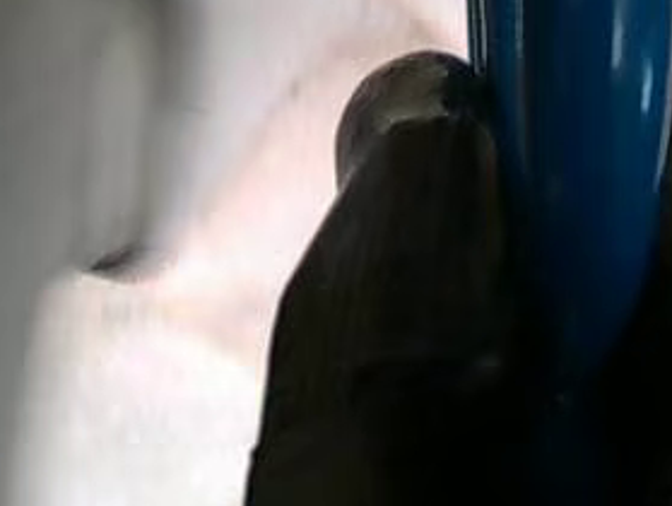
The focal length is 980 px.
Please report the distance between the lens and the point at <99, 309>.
~62.4 cm.
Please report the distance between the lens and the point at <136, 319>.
~62.6 cm.
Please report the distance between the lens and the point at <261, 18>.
~55.9 cm.
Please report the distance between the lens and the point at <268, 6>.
~55.7 cm.
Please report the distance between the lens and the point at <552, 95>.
~5.9 cm.
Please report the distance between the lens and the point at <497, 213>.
~6.6 cm.
